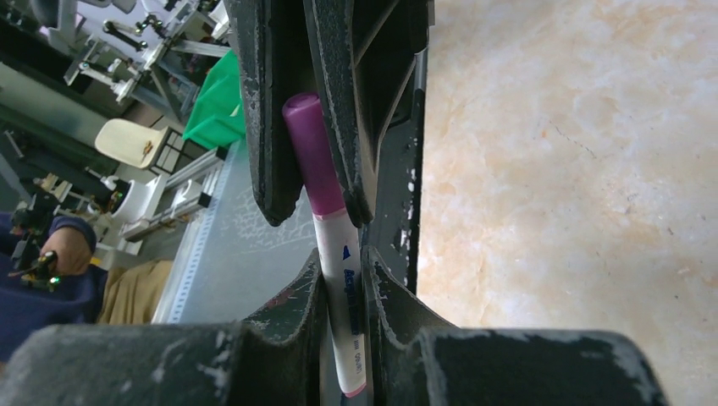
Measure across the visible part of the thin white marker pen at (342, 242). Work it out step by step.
Physical size ≈ 1.2 cm
Edges: (319, 247), (358, 239)
Size in pixels = √((358 − 319)² + (247 − 239)²) = 40 px
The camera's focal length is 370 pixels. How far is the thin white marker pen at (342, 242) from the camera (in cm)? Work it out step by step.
Distance from the camera = focal length × physical size / size in pixels = 370 × 1.2 / 40 = 11.1 cm
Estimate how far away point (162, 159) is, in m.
3.40
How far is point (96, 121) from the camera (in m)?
4.67
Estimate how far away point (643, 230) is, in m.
0.24
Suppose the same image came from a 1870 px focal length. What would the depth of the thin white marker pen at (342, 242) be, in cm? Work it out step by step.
Distance from the camera = focal length × physical size / size in pixels = 1870 × 1.2 / 40 = 56.1 cm
